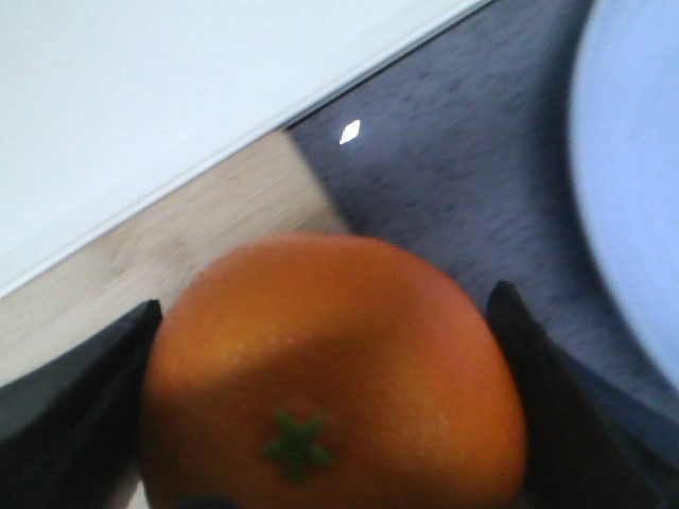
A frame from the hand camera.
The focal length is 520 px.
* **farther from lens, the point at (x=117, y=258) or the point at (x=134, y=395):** the point at (x=117, y=258)
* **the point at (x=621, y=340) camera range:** 18 centimetres
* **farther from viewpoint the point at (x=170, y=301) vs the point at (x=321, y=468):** the point at (x=170, y=301)
